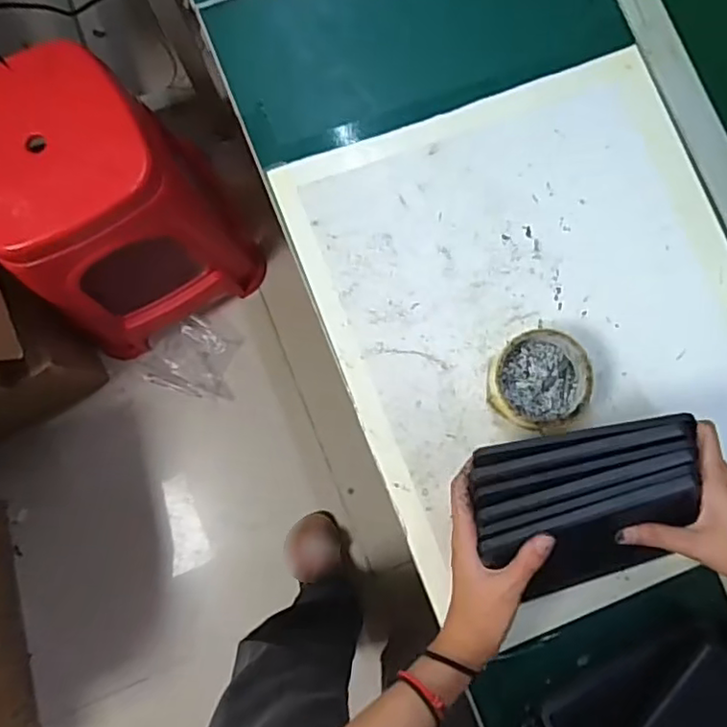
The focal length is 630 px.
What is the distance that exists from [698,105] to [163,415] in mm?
1096

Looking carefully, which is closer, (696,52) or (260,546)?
(696,52)

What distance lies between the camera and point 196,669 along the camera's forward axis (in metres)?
1.292

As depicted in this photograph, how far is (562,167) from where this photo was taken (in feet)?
1.960

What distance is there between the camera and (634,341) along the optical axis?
1.881ft

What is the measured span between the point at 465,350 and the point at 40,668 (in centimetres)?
118.6

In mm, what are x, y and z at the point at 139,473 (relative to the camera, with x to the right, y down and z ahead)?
(-450, 224, 1336)

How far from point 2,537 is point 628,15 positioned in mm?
1360

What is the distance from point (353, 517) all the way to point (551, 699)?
821 mm

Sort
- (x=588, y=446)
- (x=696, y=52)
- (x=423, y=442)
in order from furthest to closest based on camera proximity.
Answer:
(x=696, y=52), (x=423, y=442), (x=588, y=446)

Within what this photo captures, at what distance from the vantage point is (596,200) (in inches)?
23.27

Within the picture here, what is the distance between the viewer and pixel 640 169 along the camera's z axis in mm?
592

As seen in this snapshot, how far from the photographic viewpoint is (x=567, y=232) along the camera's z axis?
1.935 feet

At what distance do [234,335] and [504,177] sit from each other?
0.846 meters

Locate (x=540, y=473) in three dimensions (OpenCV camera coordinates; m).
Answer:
(0.135, 0.083, 0.468)

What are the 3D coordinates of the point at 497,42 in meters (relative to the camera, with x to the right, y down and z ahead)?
(0.143, -0.339, 0.653)

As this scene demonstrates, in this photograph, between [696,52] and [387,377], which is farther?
[696,52]

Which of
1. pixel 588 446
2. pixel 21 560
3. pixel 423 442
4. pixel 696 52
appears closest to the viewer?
pixel 588 446

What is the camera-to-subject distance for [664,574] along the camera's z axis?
0.541 metres

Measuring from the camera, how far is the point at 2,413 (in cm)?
115.1

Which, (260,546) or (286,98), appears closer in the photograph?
(286,98)

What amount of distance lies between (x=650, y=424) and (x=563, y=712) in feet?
0.790

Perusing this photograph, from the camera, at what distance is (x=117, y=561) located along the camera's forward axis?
4.391ft
